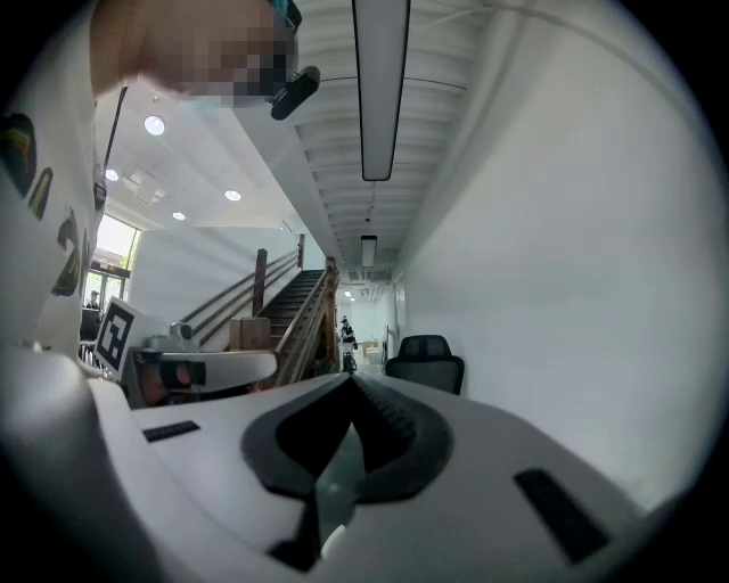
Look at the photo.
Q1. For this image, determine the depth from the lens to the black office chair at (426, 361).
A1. 1089 mm

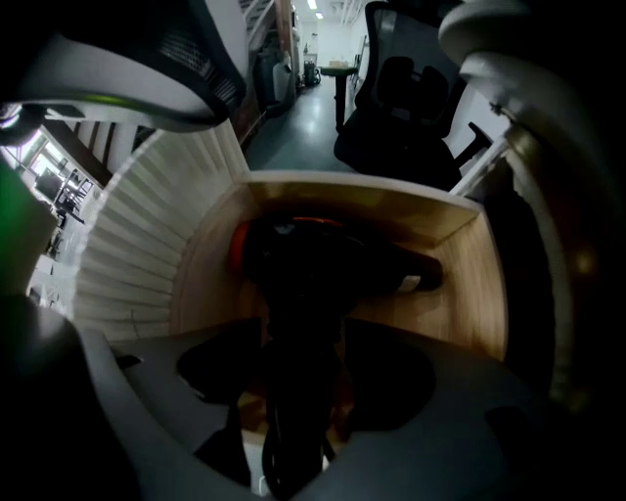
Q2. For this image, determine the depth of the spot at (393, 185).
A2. 105 mm

